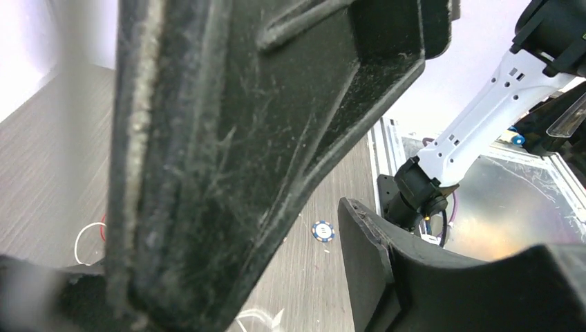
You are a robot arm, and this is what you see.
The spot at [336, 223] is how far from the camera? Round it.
54cm
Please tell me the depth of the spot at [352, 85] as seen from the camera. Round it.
7cm
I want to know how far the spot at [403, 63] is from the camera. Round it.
8cm
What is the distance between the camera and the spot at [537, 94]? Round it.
34cm
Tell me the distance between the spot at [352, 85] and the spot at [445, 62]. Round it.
70cm
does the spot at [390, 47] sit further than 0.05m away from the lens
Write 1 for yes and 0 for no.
1
